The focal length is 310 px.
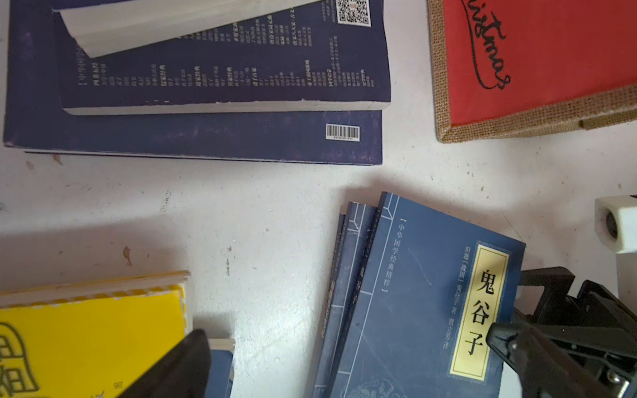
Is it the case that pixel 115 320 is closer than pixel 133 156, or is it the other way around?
pixel 115 320

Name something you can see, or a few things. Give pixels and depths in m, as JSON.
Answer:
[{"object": "yellow book", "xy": [33, 355], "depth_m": 0.163}, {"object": "canvas bag", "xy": [610, 19], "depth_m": 0.135}]

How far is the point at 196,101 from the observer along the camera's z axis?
181mm

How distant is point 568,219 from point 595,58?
200mm

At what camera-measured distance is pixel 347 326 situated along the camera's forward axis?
21.9 cm

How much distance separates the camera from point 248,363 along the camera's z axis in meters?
0.23

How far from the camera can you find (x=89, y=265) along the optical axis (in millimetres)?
200

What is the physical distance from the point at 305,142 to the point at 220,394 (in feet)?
0.49

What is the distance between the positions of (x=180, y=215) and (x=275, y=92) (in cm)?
9.3

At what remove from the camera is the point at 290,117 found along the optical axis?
0.21 metres

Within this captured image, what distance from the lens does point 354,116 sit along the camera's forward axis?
216mm

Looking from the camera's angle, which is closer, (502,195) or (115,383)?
(115,383)

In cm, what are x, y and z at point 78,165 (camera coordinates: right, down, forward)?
(-13.4, -1.9, 19.6)

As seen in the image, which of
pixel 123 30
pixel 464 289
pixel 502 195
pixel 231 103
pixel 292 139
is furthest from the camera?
pixel 502 195

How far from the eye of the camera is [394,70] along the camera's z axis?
0.24 meters

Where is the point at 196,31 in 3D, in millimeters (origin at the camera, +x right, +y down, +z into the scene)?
(-67, -89, 180)

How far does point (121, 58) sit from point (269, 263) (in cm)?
14.1

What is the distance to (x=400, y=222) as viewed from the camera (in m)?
0.22
